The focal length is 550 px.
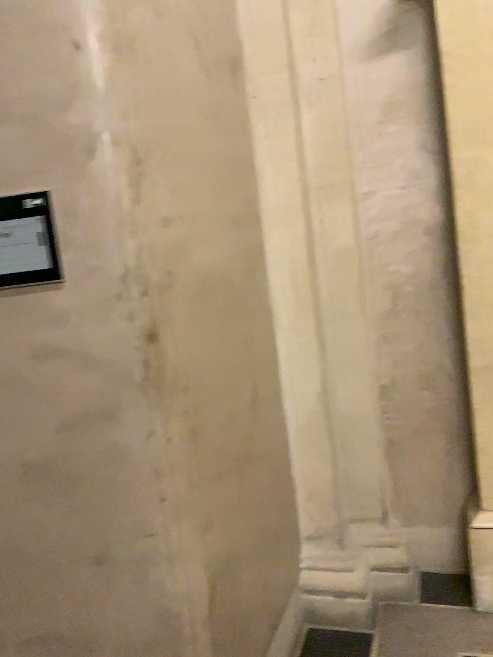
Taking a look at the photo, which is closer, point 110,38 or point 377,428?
point 110,38

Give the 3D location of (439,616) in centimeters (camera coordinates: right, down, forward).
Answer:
(78, 119, 220)

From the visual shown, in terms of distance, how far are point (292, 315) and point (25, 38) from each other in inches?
53.5

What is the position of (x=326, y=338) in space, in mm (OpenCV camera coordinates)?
(348, 75, 2359)

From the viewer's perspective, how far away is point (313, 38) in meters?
2.25

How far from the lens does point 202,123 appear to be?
5.92 feet

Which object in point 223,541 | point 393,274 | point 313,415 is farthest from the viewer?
point 393,274

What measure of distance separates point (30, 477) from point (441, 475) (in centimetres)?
183

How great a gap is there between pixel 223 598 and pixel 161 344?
0.79 m

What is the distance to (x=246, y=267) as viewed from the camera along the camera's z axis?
2.10 metres

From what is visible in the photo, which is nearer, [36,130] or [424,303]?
[36,130]

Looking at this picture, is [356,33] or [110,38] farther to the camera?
[356,33]

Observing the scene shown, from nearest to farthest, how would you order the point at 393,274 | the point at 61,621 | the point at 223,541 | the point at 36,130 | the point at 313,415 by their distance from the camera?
1. the point at 36,130
2. the point at 61,621
3. the point at 223,541
4. the point at 313,415
5. the point at 393,274

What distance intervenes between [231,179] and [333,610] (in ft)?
5.75

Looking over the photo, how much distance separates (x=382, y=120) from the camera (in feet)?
7.73

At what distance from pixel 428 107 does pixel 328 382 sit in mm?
1227

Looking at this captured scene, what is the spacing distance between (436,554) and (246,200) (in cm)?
181

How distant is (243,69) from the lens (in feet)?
6.98

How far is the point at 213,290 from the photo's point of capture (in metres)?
1.76

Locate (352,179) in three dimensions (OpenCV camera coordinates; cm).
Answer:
(47, -63, 241)

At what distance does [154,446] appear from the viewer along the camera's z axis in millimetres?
1312

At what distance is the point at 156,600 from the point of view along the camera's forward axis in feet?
4.33

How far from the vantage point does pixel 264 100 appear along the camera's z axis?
6.97 ft
